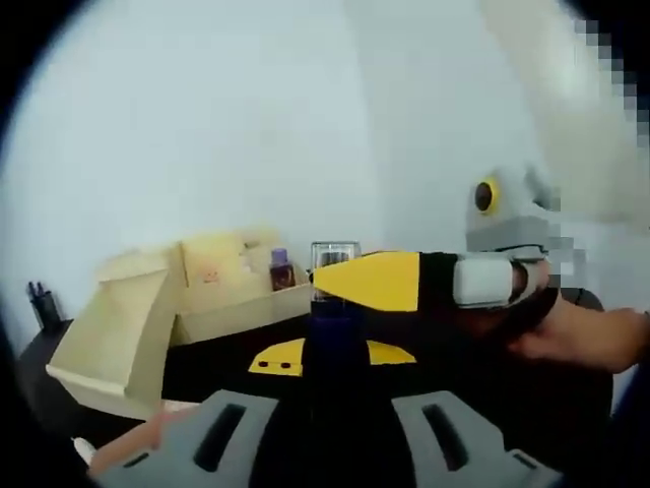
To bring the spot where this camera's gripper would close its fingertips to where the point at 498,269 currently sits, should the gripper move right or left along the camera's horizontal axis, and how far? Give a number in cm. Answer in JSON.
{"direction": "right", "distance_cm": 7.9}

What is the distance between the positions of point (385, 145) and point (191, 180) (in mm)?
562

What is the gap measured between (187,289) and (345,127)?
1.997 ft

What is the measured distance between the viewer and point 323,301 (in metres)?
0.107

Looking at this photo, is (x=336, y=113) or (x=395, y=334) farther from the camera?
(x=336, y=113)

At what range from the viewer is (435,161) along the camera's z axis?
49.1cm

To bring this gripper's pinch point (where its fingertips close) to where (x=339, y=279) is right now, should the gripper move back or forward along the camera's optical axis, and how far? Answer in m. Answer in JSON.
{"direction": "back", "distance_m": 0.033}

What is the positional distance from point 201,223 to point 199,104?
0.299 m

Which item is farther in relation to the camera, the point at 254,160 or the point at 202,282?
the point at 254,160

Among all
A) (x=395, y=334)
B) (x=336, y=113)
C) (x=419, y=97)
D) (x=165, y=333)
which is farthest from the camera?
(x=336, y=113)

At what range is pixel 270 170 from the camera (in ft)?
1.639

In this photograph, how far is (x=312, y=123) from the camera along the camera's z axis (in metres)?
0.539

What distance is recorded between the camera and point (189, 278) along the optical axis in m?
0.339

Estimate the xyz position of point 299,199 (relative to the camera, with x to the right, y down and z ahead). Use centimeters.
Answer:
(-7.7, -11.9, 55.3)

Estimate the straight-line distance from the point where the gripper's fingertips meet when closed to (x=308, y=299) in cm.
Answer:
22.6

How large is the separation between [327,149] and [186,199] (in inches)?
15.80

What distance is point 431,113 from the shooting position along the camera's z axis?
0.449 metres

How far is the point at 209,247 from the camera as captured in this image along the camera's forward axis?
1.215ft

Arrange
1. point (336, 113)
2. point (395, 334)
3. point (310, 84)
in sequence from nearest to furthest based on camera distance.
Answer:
1. point (395, 334)
2. point (310, 84)
3. point (336, 113)

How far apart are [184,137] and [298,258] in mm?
432

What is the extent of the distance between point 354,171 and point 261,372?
63.9cm

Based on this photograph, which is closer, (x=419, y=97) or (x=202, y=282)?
(x=202, y=282)

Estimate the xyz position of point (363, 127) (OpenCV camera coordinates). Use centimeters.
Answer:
(11.5, -39.1, 63.4)

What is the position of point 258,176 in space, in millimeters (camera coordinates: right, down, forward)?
(-170, -167, 485)

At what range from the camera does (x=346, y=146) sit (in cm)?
61.1

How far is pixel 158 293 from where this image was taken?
188 mm

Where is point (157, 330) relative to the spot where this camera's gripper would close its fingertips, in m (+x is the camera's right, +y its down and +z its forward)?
(-0.177, 0.040, 0.035)
